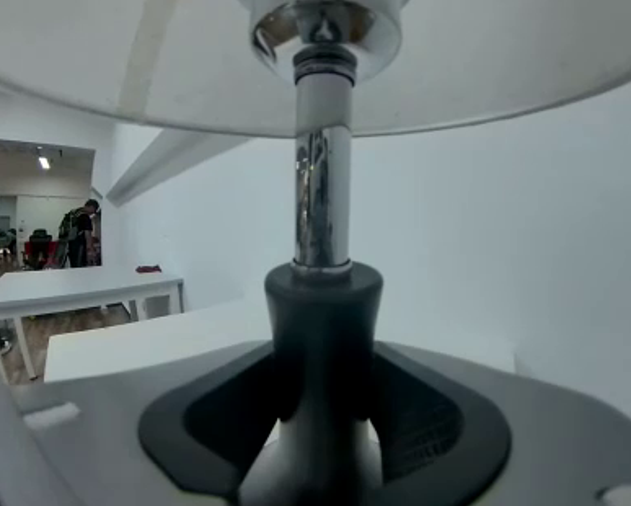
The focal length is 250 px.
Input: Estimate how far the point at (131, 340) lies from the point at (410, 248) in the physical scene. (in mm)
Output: Straight line: 640 mm.
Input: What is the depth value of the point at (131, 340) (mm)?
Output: Depth: 485 mm.
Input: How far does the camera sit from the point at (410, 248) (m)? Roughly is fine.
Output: Looks like 0.46 m.
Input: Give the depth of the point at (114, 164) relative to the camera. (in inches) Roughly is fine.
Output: 80 in.
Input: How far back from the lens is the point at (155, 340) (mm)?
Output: Roughly 503 mm from the viewpoint.
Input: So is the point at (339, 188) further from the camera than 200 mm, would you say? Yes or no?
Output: no
